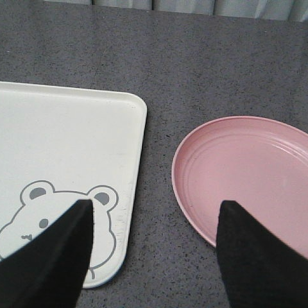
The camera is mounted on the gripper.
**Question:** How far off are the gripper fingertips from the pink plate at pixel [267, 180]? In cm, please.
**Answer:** The distance from the fingertips to the pink plate at pixel [267, 180] is 27.9 cm.

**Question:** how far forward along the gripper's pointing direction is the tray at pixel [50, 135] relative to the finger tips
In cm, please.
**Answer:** In the pointing direction, the distance still to close between the jaws and the tray at pixel [50, 135] is 28.3 cm.

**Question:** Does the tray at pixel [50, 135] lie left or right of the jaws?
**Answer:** Horizontally, the tray at pixel [50, 135] is offset from the gripper to the left.

